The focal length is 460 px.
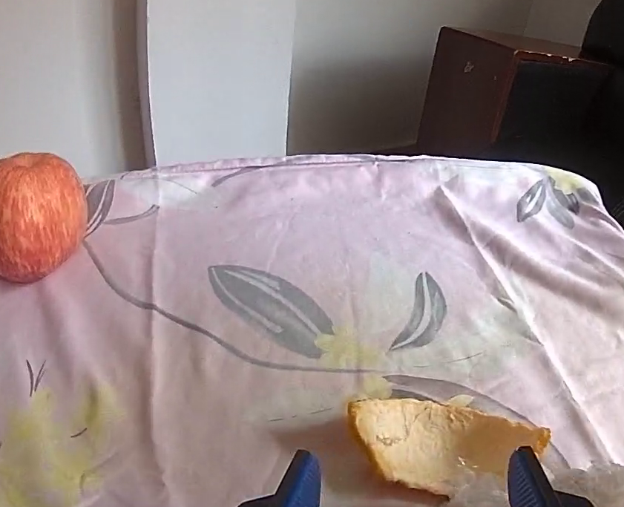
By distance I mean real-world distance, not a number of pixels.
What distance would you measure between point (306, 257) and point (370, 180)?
0.096 metres

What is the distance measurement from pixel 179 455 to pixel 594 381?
209 millimetres

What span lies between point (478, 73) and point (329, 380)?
746mm

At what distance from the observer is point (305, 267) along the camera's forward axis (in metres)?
0.269

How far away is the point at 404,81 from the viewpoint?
129.9cm

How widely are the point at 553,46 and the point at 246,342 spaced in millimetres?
1026

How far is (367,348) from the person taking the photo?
22.1cm

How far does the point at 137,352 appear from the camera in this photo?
0.215m

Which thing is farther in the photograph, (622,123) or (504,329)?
(622,123)

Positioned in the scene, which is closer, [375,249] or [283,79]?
[375,249]

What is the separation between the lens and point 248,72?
79.3cm

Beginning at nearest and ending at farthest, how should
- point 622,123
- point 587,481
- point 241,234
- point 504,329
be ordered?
point 587,481 < point 504,329 < point 241,234 < point 622,123

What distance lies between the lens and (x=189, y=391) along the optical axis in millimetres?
197

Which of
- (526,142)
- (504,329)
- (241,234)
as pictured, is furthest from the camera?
(526,142)

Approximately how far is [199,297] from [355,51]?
3.569 ft

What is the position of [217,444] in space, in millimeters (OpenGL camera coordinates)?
(-42, -76, -176)

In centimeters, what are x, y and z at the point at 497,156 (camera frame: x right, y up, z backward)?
(32.1, 18.5, -76.5)

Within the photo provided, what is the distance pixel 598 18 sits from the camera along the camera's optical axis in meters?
0.948

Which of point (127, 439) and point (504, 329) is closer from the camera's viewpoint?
point (127, 439)

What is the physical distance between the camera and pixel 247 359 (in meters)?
0.213

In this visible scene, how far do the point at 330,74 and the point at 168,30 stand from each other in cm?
58.3

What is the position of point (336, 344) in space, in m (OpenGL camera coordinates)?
(0.012, -0.044, -0.222)

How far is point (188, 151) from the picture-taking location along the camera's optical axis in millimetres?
820
